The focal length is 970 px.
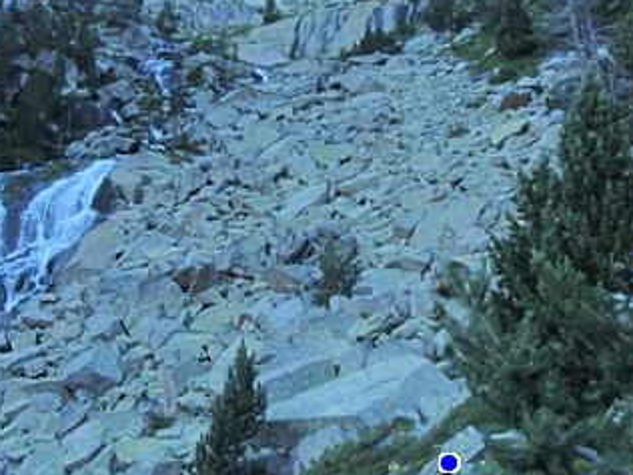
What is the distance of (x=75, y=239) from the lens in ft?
104

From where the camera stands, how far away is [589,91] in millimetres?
14440

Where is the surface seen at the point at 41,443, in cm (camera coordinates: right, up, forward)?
(-561, -420, 1955)

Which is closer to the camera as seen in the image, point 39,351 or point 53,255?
point 39,351

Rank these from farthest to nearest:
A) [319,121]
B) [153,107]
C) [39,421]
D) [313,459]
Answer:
[153,107] > [319,121] > [39,421] > [313,459]

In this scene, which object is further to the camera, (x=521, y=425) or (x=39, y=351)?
(x=39, y=351)

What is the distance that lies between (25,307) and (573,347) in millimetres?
19967

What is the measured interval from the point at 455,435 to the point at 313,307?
31.2ft

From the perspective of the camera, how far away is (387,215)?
89.4 ft

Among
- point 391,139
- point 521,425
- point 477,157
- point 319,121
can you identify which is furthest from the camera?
point 319,121

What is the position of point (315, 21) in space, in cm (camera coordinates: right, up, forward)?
(-9, 1674, 7456)

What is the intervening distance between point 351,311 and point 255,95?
3359 cm

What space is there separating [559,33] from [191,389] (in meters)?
25.9

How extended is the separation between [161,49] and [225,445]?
53227 millimetres

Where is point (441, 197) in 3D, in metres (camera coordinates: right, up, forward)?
(3.39, 1.10, 26.71)

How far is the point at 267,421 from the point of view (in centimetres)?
1619

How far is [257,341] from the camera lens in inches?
839

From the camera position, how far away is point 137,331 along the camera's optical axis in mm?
23420

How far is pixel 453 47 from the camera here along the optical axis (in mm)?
52904

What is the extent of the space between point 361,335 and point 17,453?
289 inches

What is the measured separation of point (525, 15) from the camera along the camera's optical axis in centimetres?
4365

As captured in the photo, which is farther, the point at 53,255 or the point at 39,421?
the point at 53,255

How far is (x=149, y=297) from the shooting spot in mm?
25021
